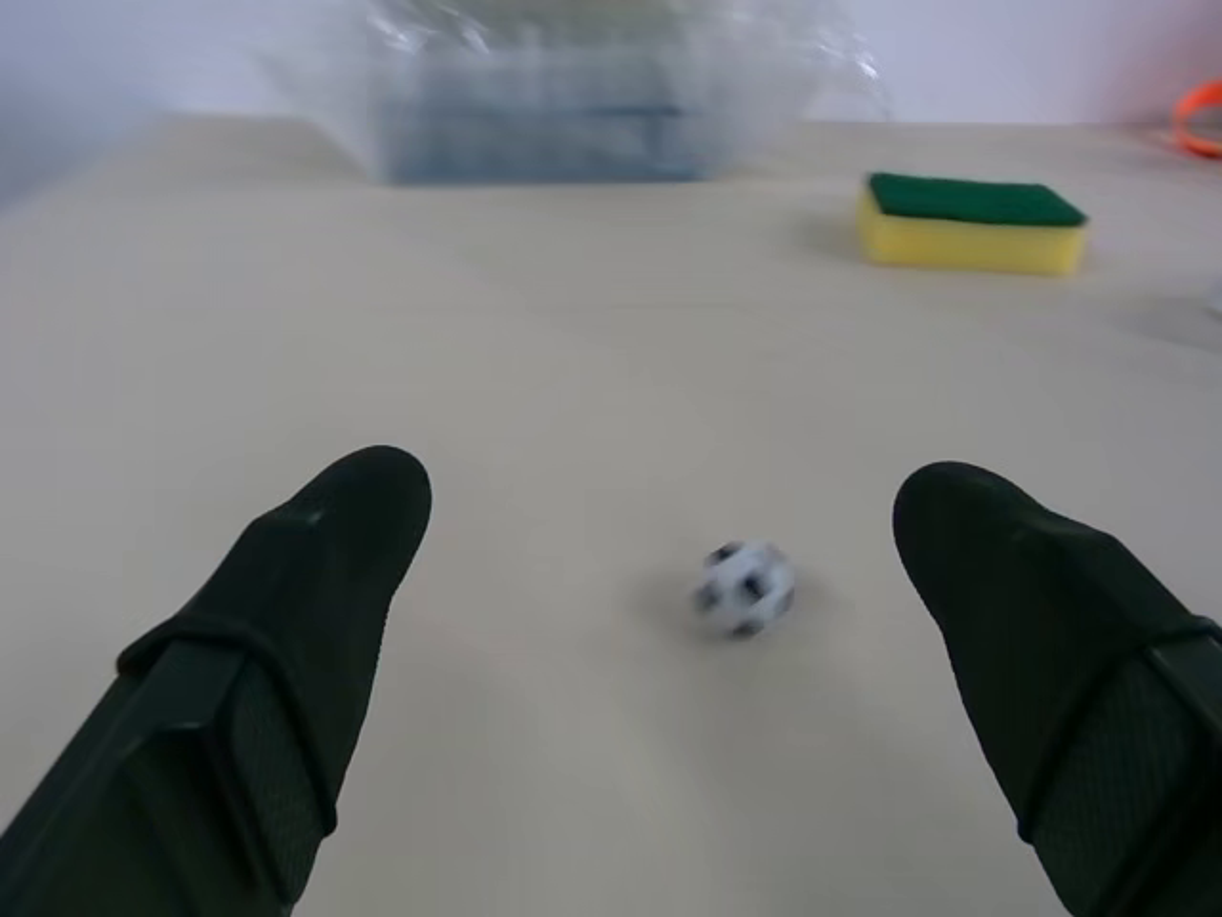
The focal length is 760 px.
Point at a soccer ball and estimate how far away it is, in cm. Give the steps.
Position in the image: (745, 593)
Opposite edges: (697, 590), (793, 590)
Apparent size = 793 - 697 = 96 px
Physical size ≈ 2.1 cm
Distance = focal length × physical size / apparent size = 760 × 2.1 / 96 = 16.6 cm
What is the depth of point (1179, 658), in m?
0.061
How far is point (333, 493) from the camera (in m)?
0.082
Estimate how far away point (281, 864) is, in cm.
6.5
